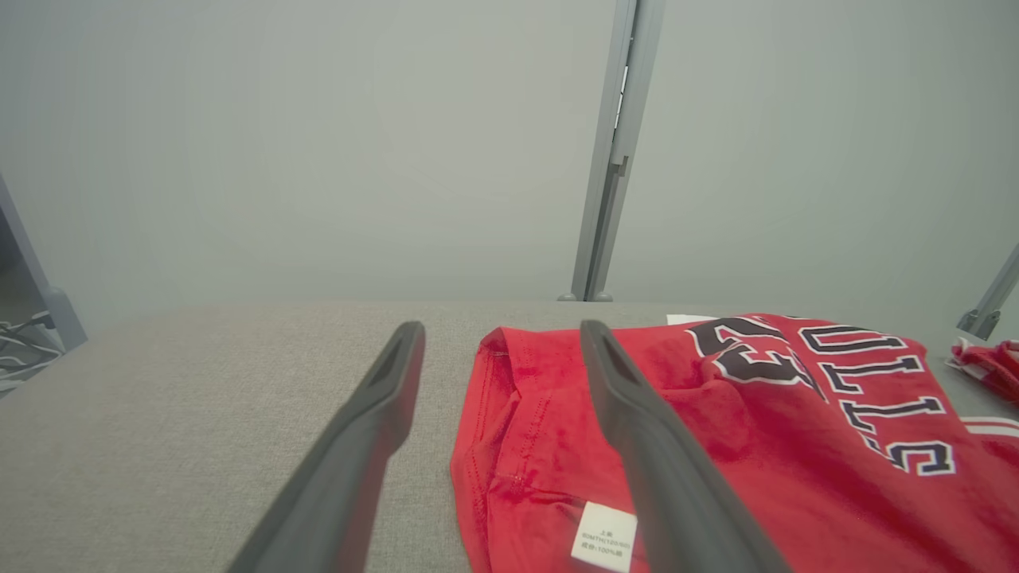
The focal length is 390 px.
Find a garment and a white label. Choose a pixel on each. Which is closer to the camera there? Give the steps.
Garment: pixel (716, 430), depth ≈ 22.6 cm
White label: pixel (604, 537), depth ≈ 17.6 cm
Compare the depths: 17.6 < 22.6
Closer to the camera: white label
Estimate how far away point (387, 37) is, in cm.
53.2
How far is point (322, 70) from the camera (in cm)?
54.0
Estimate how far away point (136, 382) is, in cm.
28.2
